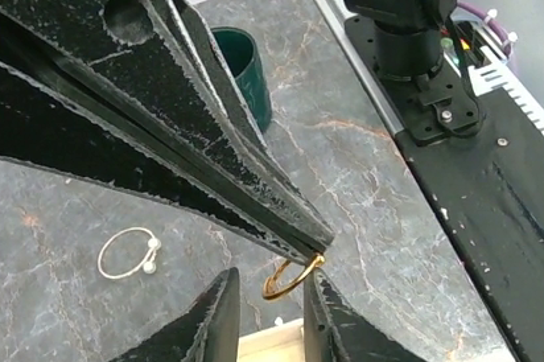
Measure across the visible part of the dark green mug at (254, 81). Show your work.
Actual span ≈ 9.2 cm
Opposite edges: (229, 28), (271, 116)
Span in pixels = √((271 − 229)² + (116 − 28)²) = 98 px
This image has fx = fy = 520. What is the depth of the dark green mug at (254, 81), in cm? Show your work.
Depth = focal length × actual span ÷ span in pixels = 520 × 9.2 ÷ 98 = 48.8 cm
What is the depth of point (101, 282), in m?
0.468
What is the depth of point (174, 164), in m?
0.110
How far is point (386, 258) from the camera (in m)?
0.420
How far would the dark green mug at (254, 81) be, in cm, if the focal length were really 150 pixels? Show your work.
Depth = focal length × actual span ÷ span in pixels = 150 × 9.2 ÷ 98 = 14.1 cm
